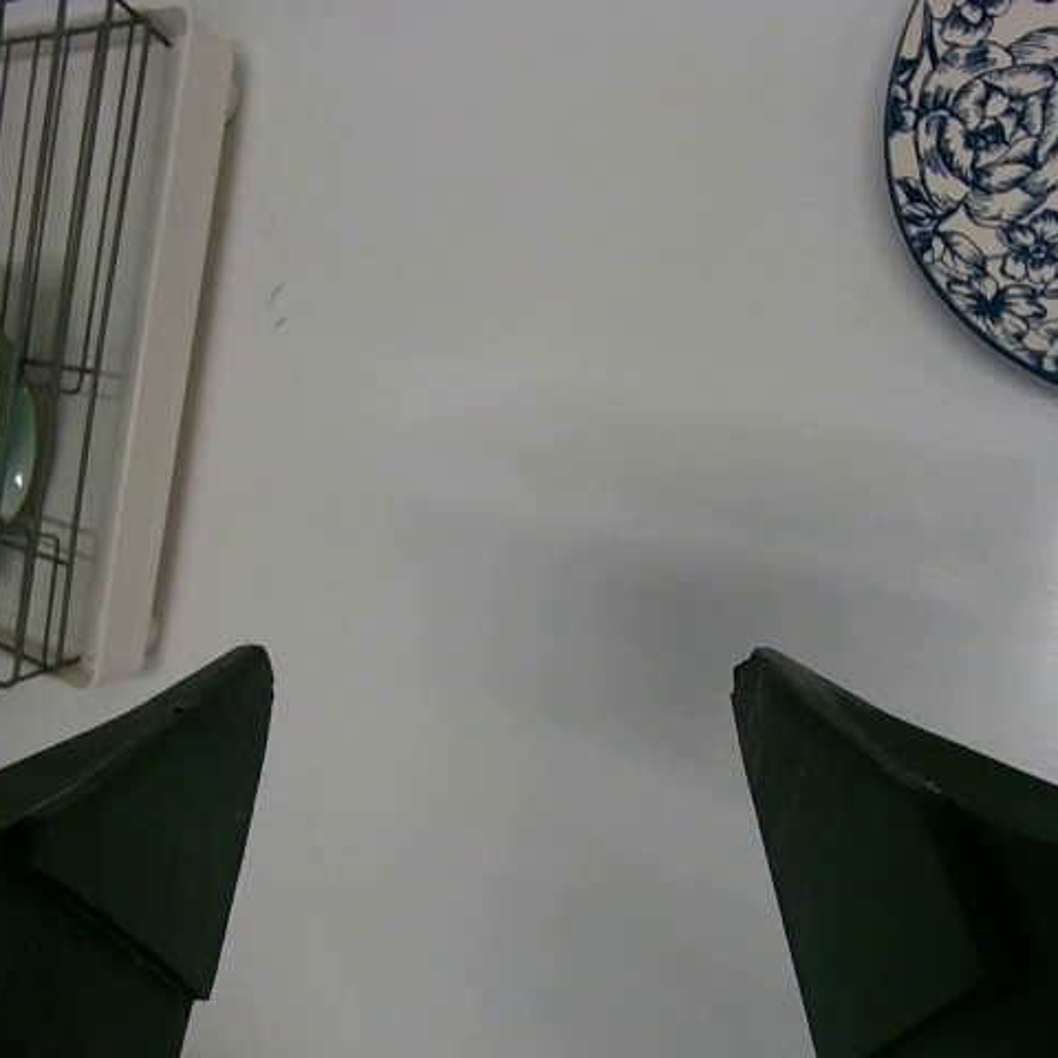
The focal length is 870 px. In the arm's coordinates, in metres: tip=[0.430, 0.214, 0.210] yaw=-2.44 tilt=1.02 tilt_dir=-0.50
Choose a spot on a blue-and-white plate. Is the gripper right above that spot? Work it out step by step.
Blue-and-white plate: pixel (1045, 120)
Where the gripper would land: (790, 623)
Error right in the image ≈ 0.093 m
Error up in the image ≈ 0.172 m
Image right, in the arm's axes = (cos(yaw), sin(yaw)) = (cos(-2.44), sin(-2.44)) = (-0.764, -0.645)
Image up, in the arm's axes = (-sin(yaw), cos(yaw)) = (0.645, -0.764)
Move = error right * image right + error up * image up = 0.093 * (-0.764, -0.645) + 0.172 * (0.645, -0.764) = (0.040, -0.191) m
Target = tip + move = (0.430, 0.214) + (0.040, -0.191) = (0.470, 0.023) m
Length of the move = sqrt(0.040^2 + (-0.191)^2) = 0.195 m
Lined up (within 0.02 m)? 0.195 >= 0.02, so no
